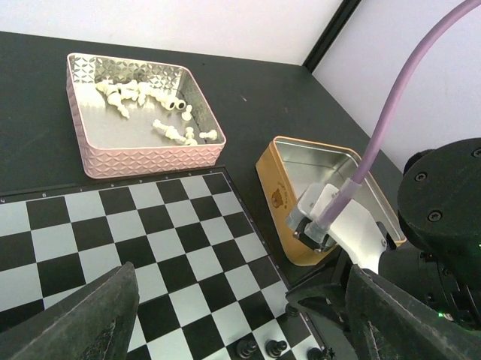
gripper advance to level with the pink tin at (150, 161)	25.2 cm
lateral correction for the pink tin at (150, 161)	Left
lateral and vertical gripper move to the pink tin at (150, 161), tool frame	11.2 cm to the left / 5.8 cm down
